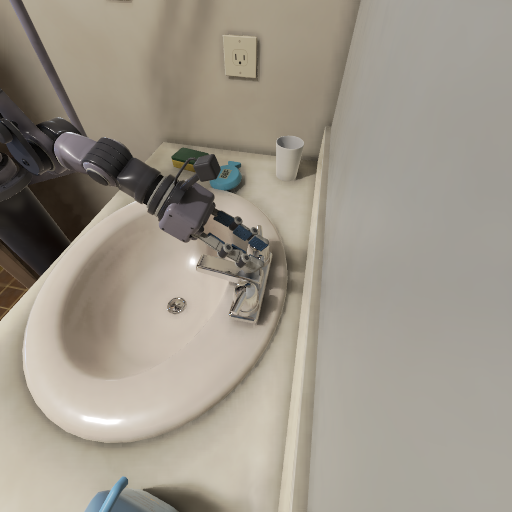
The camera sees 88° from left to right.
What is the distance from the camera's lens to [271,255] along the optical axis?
53.0 cm

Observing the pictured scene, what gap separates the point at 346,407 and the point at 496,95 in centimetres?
17.5

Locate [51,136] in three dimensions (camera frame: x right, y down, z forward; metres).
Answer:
(-0.272, -0.159, 0.349)

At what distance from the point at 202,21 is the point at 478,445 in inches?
32.95

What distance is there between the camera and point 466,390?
0.236 feet

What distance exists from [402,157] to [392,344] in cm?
10.3

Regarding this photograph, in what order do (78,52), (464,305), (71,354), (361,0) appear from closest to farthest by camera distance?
(464,305) < (71,354) < (361,0) < (78,52)

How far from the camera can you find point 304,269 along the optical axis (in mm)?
543

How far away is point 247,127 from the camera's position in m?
0.785

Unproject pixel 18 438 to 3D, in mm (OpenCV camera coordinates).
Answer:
(-319, 245, 352)

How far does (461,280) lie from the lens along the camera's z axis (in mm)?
82

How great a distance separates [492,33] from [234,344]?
418 mm

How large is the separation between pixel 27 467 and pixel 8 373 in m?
0.145

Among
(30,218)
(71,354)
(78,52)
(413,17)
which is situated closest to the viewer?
(413,17)

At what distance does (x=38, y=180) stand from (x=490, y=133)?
820 millimetres

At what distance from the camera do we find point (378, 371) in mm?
132

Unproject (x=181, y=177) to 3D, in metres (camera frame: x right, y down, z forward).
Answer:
(-0.213, -0.224, 0.748)

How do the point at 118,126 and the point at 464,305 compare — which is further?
the point at 118,126

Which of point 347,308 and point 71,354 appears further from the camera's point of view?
point 71,354

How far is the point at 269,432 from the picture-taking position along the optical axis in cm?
36.1

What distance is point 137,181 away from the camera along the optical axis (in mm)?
339

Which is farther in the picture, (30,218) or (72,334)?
(30,218)

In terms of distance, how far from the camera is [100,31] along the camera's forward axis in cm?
67.8
